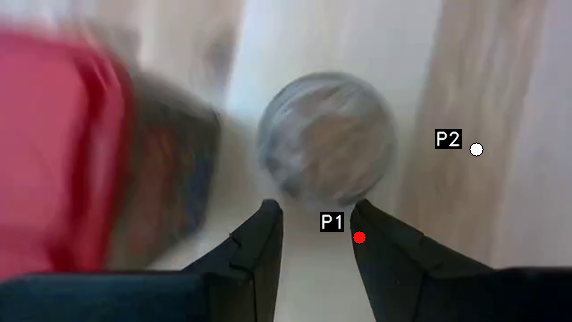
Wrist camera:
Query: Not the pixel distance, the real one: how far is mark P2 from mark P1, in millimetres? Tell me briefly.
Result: Best guess: 99 millimetres.
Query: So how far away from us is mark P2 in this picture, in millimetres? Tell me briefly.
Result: The depth is 150 millimetres.
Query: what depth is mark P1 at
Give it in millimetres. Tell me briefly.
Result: I'd say 93 millimetres.
